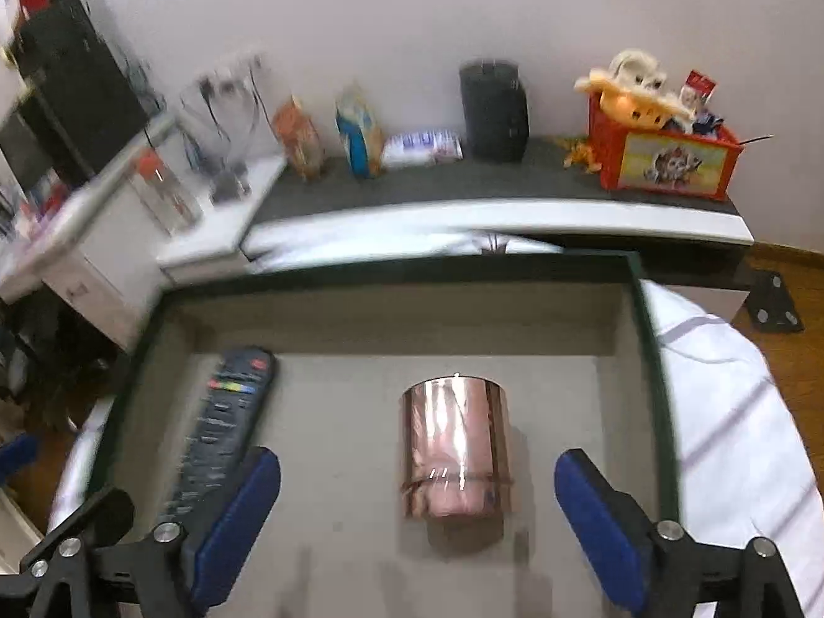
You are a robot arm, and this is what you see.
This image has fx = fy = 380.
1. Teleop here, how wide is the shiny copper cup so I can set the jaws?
37 mm, roughly.
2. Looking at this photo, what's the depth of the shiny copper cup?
The depth is 130 mm.
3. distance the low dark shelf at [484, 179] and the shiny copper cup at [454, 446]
Roughly 769 mm.
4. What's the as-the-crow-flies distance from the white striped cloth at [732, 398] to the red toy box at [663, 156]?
Straight line: 691 mm.
